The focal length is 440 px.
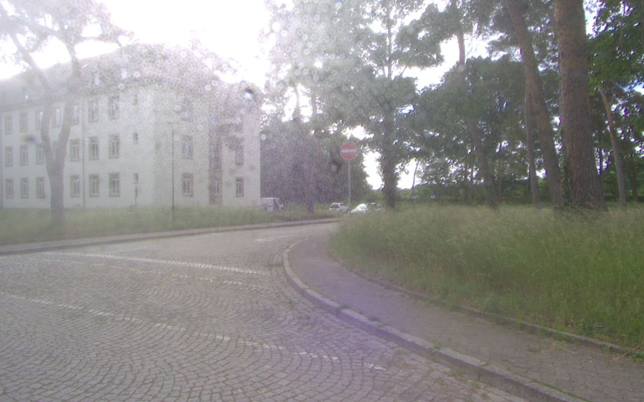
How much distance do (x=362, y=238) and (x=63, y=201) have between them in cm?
1506

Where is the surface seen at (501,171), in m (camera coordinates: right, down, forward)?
(18.03, -2.89, 45.15)

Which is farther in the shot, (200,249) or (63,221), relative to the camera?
(63,221)

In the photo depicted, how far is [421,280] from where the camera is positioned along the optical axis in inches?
279

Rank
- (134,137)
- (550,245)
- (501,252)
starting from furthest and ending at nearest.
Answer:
(134,137) > (501,252) > (550,245)

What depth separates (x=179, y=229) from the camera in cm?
2258

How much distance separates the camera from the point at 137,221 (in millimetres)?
21083

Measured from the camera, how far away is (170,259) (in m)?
11.8

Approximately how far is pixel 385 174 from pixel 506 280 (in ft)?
44.2

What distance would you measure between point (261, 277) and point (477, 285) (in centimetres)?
476

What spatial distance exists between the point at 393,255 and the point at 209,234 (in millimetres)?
14047

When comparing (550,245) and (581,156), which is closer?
(550,245)

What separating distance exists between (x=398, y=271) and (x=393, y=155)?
10.1 m

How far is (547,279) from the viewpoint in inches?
227

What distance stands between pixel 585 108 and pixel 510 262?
18.0 ft

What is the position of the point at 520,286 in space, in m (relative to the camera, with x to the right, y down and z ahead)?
(2.67, 1.12, 6.05)

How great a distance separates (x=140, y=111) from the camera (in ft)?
128

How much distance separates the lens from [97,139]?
4393 cm

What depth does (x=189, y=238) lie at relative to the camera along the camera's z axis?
18.7 m

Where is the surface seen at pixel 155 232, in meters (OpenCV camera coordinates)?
(-8.07, 1.47, 20.77)

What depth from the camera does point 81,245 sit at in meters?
15.8

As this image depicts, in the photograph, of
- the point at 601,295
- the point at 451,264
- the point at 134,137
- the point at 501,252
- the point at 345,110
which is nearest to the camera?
the point at 601,295

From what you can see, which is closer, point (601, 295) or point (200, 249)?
point (601, 295)
